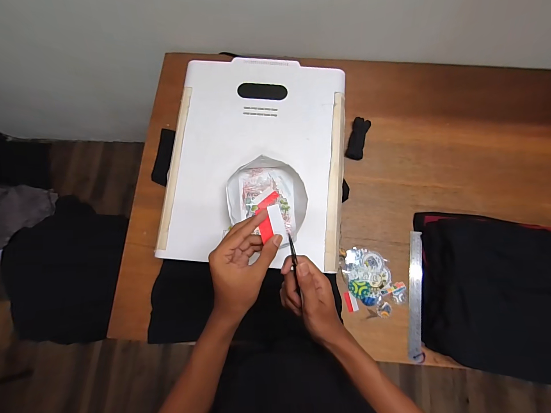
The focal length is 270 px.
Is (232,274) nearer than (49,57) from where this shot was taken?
Yes

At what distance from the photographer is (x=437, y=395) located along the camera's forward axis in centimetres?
135.4

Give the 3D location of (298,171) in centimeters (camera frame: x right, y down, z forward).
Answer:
(5.4, -8.2, 62.5)

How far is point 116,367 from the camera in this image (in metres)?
1.389

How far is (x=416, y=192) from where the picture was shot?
2.558ft

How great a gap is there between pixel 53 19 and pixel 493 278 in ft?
7.571

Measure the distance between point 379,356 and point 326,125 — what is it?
1.925 ft

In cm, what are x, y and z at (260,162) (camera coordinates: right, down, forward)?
(-3.3, -9.7, 58.8)

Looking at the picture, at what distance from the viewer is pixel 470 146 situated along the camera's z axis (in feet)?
2.624

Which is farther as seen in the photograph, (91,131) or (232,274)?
(91,131)

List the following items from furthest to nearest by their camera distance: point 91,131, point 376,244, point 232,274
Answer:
point 91,131
point 376,244
point 232,274

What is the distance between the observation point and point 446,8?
811 millimetres

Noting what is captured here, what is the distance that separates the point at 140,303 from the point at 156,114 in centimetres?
56.4

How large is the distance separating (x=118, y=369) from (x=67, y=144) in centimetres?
140.9

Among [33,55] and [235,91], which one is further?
[33,55]

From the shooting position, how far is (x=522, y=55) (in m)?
0.842

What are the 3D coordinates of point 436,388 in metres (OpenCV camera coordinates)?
(0.816, 0.922, 1.363)

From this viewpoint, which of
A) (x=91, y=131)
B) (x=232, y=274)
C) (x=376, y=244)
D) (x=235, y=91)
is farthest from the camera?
(x=91, y=131)

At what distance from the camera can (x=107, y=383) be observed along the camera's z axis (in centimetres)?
136.4

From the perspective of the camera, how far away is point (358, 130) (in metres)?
0.795

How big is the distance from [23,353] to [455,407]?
2.226 metres

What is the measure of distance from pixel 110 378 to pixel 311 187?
1536mm

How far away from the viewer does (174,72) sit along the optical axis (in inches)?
36.27
